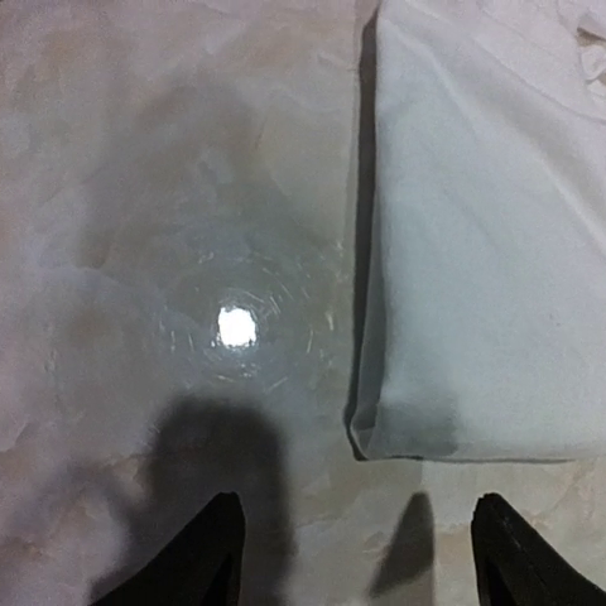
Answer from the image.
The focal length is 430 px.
Please give the horizontal and the vertical move that line up the jaws with the white garment at x=566, y=291.
To line the gripper up with the white garment at x=566, y=291, it should move 2.6 inches right and 1.4 inches up.
distance camera the white garment at x=566, y=291
The white garment at x=566, y=291 appears at a camera distance of 4.9 inches.
